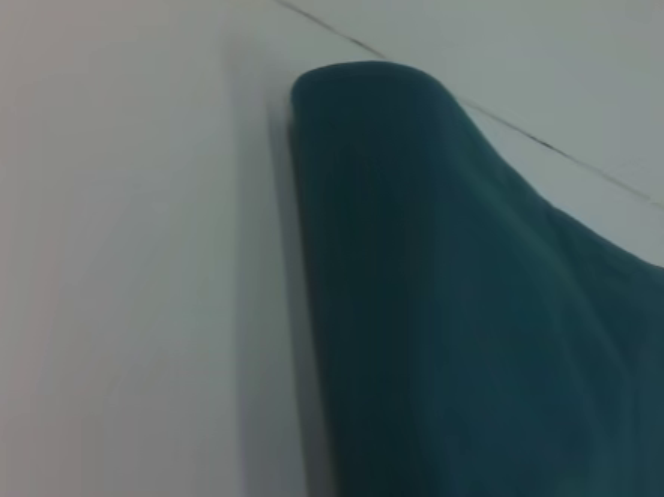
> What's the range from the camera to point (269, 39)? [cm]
about 30.4 cm
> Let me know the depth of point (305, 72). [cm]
about 28.1 cm
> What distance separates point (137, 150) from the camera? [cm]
about 23.4 cm
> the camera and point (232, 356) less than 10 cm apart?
no
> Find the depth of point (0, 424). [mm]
about 172 mm
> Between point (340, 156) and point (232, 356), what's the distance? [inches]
about 2.9 in
